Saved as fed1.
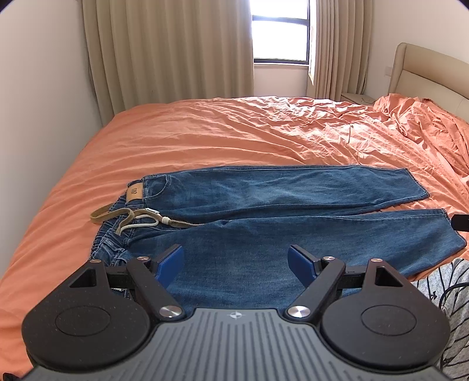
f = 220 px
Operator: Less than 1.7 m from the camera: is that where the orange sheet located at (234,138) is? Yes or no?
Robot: yes
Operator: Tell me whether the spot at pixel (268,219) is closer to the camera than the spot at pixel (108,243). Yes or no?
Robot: no
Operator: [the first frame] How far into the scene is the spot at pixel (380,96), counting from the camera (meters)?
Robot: 1.676
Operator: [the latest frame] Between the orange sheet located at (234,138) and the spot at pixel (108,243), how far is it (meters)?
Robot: 0.568
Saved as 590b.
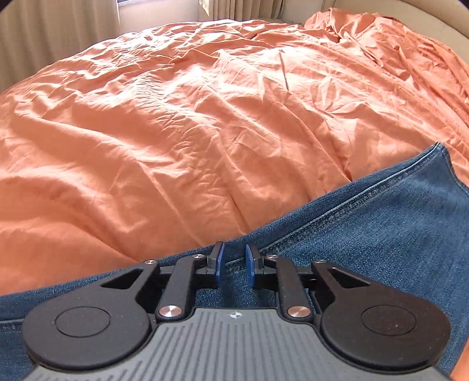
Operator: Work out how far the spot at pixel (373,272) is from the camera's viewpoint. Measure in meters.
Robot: 0.135
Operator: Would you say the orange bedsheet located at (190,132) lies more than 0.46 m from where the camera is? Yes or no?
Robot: no
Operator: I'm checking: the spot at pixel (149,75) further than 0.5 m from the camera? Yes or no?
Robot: no
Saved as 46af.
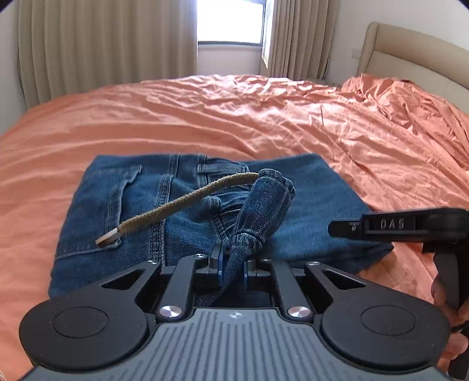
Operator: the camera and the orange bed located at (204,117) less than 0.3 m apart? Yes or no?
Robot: no
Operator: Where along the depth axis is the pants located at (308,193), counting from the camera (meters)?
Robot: 0.320
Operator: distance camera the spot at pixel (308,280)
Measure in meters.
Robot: 0.086
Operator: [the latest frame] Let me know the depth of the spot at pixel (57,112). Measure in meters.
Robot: 0.572
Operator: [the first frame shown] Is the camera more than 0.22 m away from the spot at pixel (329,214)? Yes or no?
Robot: yes
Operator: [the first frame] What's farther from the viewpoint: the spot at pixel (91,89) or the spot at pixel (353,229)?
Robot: spot at pixel (91,89)
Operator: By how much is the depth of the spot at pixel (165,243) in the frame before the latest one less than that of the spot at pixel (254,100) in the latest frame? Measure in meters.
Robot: 0.542
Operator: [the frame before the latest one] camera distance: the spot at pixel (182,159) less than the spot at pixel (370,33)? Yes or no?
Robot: yes
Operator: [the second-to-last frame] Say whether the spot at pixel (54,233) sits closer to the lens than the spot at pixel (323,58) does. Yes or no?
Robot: yes
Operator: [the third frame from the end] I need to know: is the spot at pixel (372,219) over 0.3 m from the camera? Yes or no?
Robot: yes
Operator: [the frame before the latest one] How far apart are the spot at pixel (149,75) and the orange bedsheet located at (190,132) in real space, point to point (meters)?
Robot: 0.202
